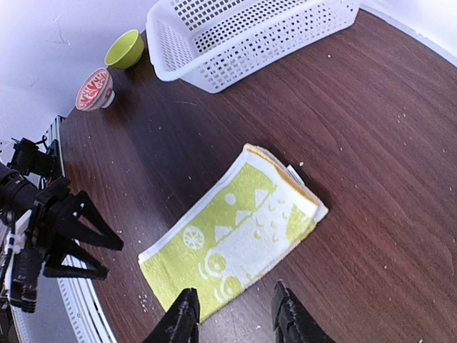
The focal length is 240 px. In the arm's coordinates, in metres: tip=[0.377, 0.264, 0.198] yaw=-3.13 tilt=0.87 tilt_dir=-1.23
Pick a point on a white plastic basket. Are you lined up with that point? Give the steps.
White plastic basket: at (233, 49)
Spot straight below the gripper: (295, 275)
Offset right in the picture ≈ -0.031 m
Offset up in the picture ≈ 0.259 m
Picture right, in the arm's axes = (cos(yaw), sin(yaw)) = (cos(-3.13), sin(-3.13)) = (-1.000, -0.012)
Picture up, in the arm's axes = (-sin(yaw), cos(yaw)) = (0.012, -1.000)
Move = offset right * picture right + offset up * picture up = -0.031 * (-1.000, -0.012) + 0.259 * (0.012, -1.000) = (0.034, -0.259) m
Goal = tip + move = (0.377, 0.264) + (0.034, -0.259) = (0.411, 0.005) m
Length of the move = sqrt(0.034^2 + (-0.259)^2) = 0.261 m
Lined up (within 0.02 m)? 0.261 >= 0.02, so no
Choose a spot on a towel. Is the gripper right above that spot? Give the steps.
Towel: at (259, 211)
Spot straight below the gripper: (295, 275)
Offset right in the picture ≈ -0.036 m
Offset up in the picture ≈ 0.077 m
Picture right, in the arm's axes = (cos(yaw), sin(yaw)) = (cos(-3.13), sin(-3.13)) = (-1.000, -0.012)
Picture up, in the arm's axes = (-sin(yaw), cos(yaw)) = (0.012, -1.000)
Move = offset right * picture right + offset up * picture up = -0.036 * (-1.000, -0.012) + 0.077 * (0.012, -1.000) = (0.037, -0.077) m
Goal = tip + move = (0.377, 0.264) + (0.037, -0.077) = (0.414, 0.187) m
Length of the move = sqrt(0.037^2 + (-0.077)^2) = 0.085 m
Lined up (within 0.02 m)? 0.085 >= 0.02, so no
